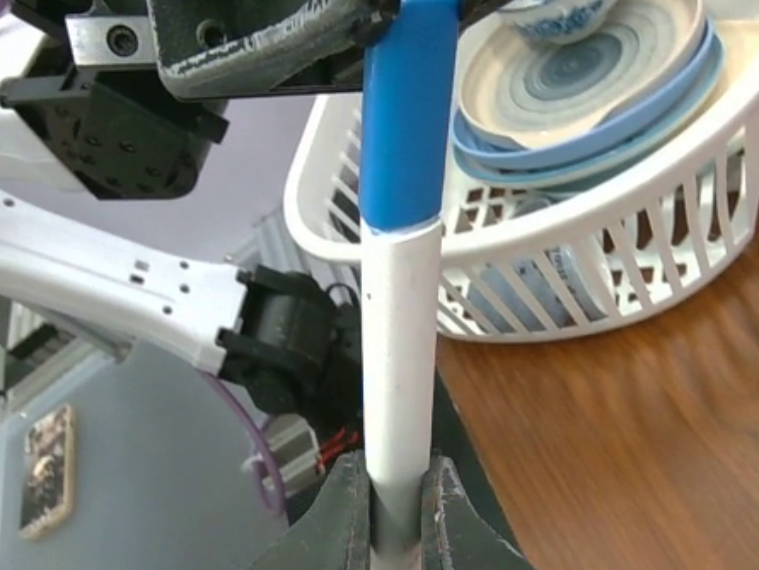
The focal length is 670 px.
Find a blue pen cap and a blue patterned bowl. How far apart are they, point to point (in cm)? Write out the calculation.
Blue pen cap: pixel (411, 60), depth: about 8.9 cm
Blue patterned bowl: pixel (563, 9), depth: about 47.5 cm
Difference in the image plane: about 25.2 cm
Depth difference = 47.5 - 8.9 = 38.6 cm
Total distance = sqrt(difference in the image plane^2 + depth difference^2) = sqrt(25.2^2 + 38.6^2) = 46.1 cm
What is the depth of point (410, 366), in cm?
11.9
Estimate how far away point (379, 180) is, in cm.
10.0
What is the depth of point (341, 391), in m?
0.509
